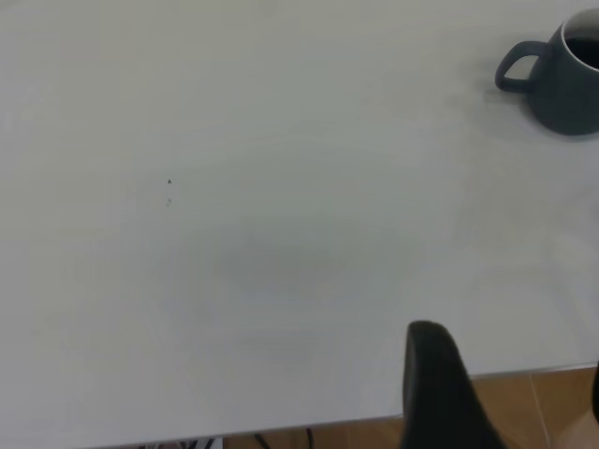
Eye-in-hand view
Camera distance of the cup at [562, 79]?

495 mm

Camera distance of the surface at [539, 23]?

613 mm

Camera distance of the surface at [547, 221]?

513 mm

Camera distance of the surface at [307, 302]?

488 mm

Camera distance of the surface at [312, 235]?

515 mm

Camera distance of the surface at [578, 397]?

1263 mm

